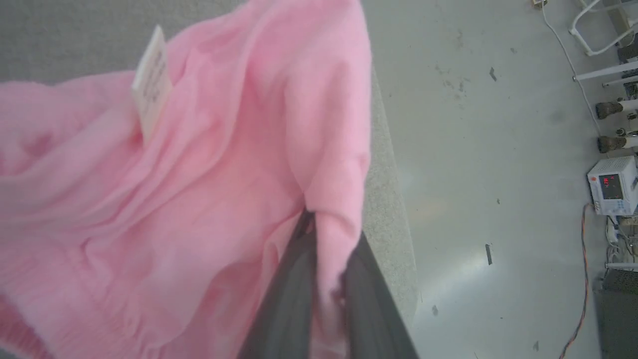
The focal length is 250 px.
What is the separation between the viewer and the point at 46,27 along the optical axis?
4.28 inches

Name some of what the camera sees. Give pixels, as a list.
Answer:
- garment [174,199]
- pale floor [473,150]
- white care label [152,85]
